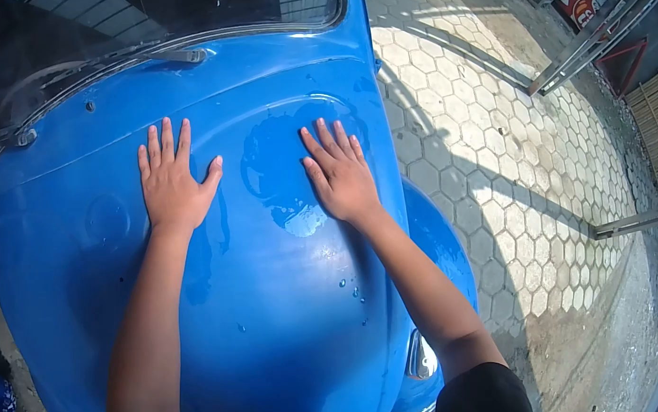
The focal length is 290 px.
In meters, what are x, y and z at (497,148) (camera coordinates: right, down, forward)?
(1.149, -0.383, 1.705)

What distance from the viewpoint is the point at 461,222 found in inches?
60.30

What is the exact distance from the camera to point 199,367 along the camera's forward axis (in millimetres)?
391

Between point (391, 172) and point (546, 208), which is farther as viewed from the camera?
point (546, 208)

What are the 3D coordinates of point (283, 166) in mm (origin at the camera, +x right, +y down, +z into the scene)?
(-73, -64, 465)

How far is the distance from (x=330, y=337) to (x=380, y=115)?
0.438m

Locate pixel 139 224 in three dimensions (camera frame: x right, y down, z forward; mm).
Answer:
(-292, 29, 382)

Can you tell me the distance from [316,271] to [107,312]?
0.363 metres

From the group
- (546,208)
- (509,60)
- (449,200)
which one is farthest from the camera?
(509,60)

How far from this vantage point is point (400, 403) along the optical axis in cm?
65.7

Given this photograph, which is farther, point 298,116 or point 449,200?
point 449,200

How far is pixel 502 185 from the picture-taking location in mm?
1669

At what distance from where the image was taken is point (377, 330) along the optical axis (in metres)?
0.506

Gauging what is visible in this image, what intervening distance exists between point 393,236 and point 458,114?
5.300 ft

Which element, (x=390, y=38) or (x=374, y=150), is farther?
(x=390, y=38)

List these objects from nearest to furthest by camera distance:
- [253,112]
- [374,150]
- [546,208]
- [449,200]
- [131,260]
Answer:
[131,260] → [253,112] → [374,150] → [449,200] → [546,208]

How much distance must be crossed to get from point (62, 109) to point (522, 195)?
2.302 m

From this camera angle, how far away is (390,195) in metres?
0.541

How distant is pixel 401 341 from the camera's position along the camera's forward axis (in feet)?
1.787

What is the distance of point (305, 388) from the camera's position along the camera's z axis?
456mm

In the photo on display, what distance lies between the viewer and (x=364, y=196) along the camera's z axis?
462mm

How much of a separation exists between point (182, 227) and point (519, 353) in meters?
2.094

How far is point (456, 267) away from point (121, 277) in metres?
0.747
